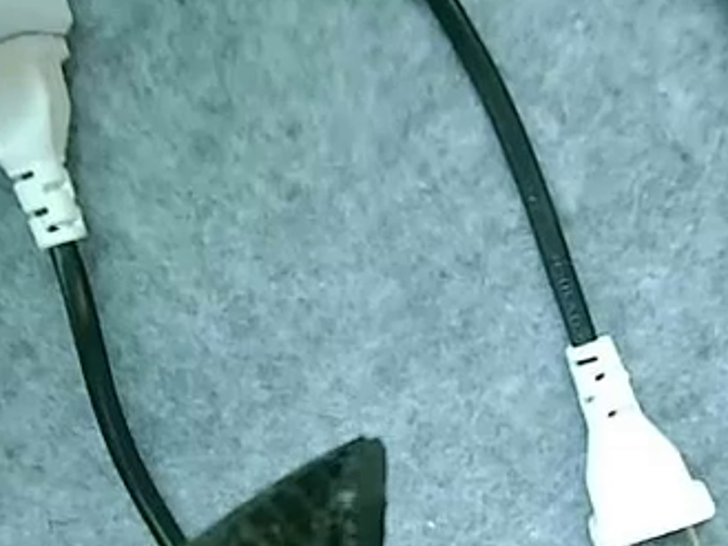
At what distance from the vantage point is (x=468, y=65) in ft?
0.633

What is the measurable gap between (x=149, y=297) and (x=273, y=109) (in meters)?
0.047

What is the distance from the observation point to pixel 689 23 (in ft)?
0.607

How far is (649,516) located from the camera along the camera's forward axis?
18.5 cm

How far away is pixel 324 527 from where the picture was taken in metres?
0.110

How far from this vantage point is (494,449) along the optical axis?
0.203 meters

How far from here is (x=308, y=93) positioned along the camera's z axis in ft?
0.661

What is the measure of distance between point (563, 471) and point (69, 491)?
0.107m

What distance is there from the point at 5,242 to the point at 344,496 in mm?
130

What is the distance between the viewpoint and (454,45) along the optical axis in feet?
0.632

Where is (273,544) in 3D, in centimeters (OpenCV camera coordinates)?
(-1.0, 2.9, 10.6)

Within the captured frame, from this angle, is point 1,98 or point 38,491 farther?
point 38,491

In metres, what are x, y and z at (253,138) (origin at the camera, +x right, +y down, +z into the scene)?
(-0.022, -0.027, 0.205)

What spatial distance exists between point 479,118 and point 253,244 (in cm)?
5.3

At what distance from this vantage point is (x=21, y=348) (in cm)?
22.1

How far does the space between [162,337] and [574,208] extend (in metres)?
0.090

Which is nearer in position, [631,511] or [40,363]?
[631,511]

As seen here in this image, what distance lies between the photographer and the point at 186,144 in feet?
0.682

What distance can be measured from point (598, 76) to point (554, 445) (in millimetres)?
74

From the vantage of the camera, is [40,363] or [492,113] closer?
[492,113]

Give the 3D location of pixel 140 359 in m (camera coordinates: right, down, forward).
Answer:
(-0.047, 0.018, 0.216)
